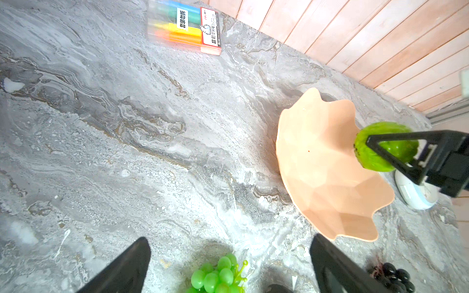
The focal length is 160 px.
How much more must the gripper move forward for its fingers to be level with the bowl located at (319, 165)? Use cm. 23.1 cm
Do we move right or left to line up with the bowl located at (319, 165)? Right
